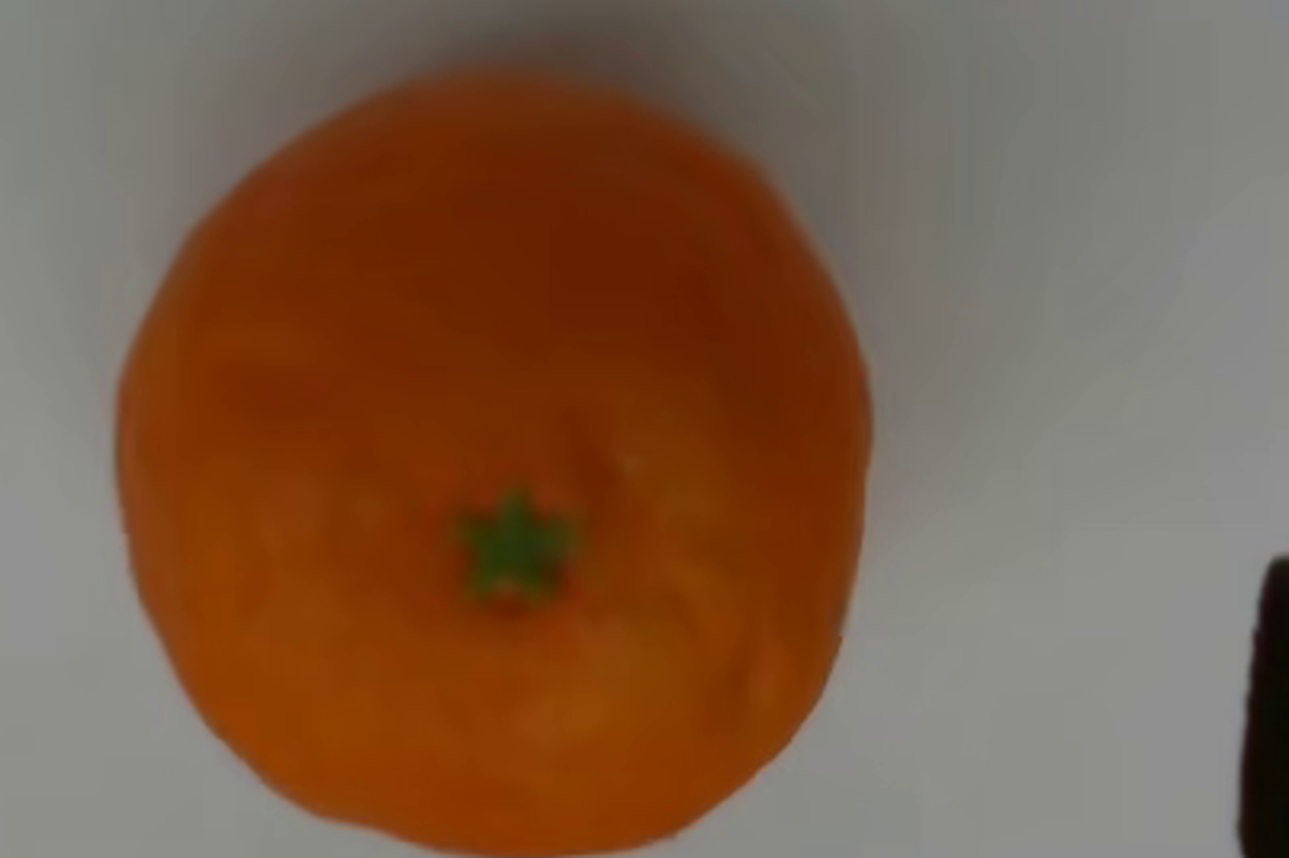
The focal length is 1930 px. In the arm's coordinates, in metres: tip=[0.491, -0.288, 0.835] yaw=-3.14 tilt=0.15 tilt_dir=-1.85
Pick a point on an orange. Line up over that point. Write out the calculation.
Orange: at (493, 396)
Going straight down, the gripper lands at: (471, 418)
Error right in the image ≈ 0.002 m
Error up in the image ≈ 0.002 m
Image right, in the arm's axes = (cos(yaw), sin(yaw)) = (cos(-3.14), sin(-3.14)) = (-1.000, -0.002)
Image up, in the arm's axes = (-sin(yaw), cos(yaw)) = (0.002, -1.000)
Move = error right · image right + error up · image up = 0.002 · (-1.000, -0.002) + 0.002 · (0.002, -1.000) = (-0.002, -0.002) m
New position = tip + move = (0.491, -0.288) + (-0.002, -0.002) = (0.489, -0.290) m
Length of the move = √((-0.002)² + (-0.002)²) = 0.003 m
Lined up already (within 0.02 m)? 0.003 < 0.02, so yes
